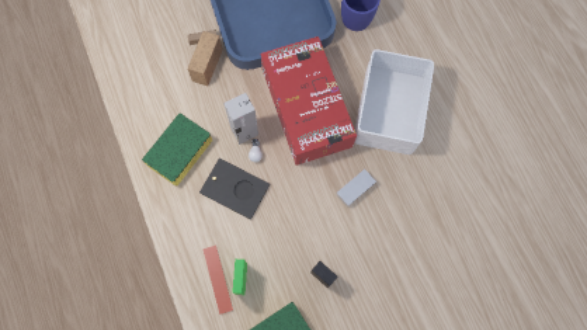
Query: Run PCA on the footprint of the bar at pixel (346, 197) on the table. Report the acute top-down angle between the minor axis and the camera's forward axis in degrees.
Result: 40
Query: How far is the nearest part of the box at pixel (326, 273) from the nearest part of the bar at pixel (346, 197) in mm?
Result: 114
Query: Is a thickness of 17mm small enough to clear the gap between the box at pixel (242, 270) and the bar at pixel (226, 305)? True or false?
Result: False
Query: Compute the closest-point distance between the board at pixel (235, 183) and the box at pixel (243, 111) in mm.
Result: 41
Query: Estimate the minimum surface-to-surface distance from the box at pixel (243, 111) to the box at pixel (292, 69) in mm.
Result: 47
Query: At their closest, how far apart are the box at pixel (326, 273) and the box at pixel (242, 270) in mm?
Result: 111
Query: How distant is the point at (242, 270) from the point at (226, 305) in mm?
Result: 95
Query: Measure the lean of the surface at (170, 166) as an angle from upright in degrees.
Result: 90
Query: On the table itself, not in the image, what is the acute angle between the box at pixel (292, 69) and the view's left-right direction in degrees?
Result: 71
